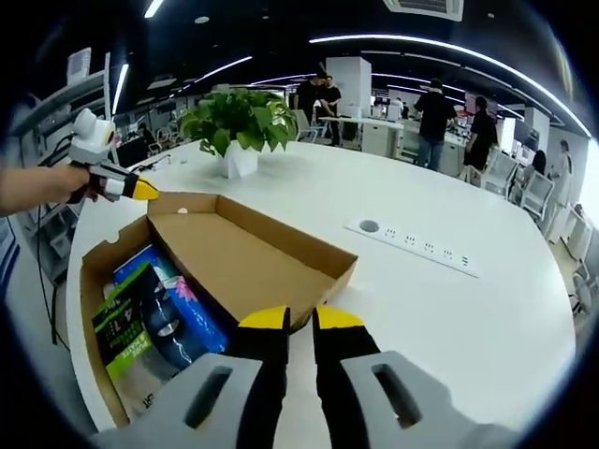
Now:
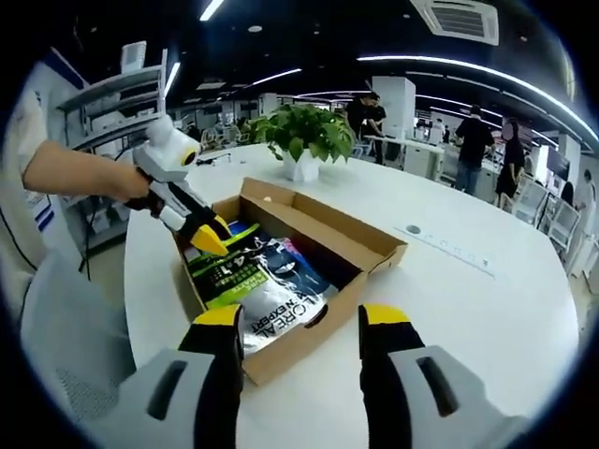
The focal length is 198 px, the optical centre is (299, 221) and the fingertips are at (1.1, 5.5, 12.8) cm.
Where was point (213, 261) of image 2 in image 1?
[109, 313]
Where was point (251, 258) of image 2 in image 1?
[138, 311]
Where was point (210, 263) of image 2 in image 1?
[107, 315]
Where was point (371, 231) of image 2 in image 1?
[311, 243]
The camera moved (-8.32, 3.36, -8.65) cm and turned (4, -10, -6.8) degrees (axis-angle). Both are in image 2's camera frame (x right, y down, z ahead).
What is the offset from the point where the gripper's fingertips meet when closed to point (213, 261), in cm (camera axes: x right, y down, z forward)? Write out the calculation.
Match in image 1: (109, 313)
Lens distortion: too large to triangulate
Estimated depth ≈ 23.4 cm
Right of the camera ≈ -11.1 cm
Down from the camera ≈ 5.2 cm
From the fingertips = (right, down, depth) − fingertips = (-11.1, 5.2, 23.4) − (1.1, 5.5, 12.8) = (-12.2, -0.3, 10.6) cm
If I closed now, would that point be between the fingertips? no
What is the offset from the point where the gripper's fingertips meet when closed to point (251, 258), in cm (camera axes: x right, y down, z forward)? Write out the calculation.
Match in image 1: (138, 311)
Lens distortion: too large to triangulate
Estimated depth ≈ 23.5 cm
Right of the camera ≈ -6.0 cm
Down from the camera ≈ 4.6 cm
From the fingertips = (right, down, depth) − fingertips = (-6.0, 4.6, 23.5) − (1.1, 5.5, 12.8) = (-7.1, -0.9, 10.7) cm
If I closed now, would that point be between the fingertips? no
